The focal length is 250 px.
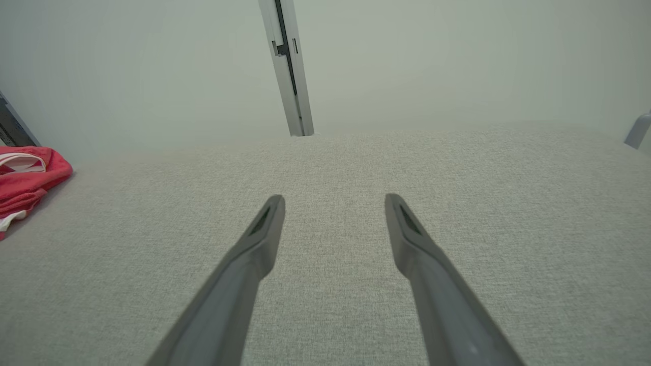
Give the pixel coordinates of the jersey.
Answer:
(25, 178)

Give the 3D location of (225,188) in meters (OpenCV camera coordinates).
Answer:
(-0.131, 0.010, 0.329)

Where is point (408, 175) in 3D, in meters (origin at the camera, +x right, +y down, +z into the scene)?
(0.101, -0.007, 0.306)

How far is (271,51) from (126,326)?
2.135 feet

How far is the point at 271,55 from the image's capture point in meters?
0.662

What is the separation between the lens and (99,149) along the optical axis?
2.934 feet

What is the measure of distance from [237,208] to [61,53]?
2.944 ft

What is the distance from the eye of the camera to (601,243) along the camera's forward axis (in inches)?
7.95

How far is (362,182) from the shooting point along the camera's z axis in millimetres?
304

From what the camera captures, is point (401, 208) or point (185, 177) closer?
point (401, 208)

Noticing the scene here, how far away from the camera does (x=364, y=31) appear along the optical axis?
2.005 feet

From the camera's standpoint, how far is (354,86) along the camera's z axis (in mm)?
689

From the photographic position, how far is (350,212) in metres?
0.264

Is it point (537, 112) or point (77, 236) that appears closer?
point (77, 236)

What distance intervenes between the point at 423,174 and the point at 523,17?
56.3cm

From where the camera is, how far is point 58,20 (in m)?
0.649

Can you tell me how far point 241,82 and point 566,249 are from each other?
2.464 feet

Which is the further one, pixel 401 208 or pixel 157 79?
pixel 157 79
